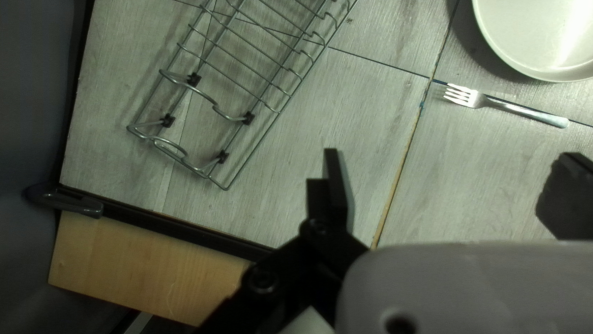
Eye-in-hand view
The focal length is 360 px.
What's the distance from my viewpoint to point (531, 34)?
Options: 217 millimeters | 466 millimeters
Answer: 466 millimeters
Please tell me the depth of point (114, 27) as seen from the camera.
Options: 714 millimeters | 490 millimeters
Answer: 490 millimeters
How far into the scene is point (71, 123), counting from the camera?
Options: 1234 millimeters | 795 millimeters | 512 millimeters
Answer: 512 millimeters
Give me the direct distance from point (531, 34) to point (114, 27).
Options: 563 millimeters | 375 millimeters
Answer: 563 millimeters
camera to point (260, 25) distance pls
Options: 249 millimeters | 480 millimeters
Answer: 480 millimeters
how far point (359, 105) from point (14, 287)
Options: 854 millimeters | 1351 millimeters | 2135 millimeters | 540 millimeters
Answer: 540 millimeters
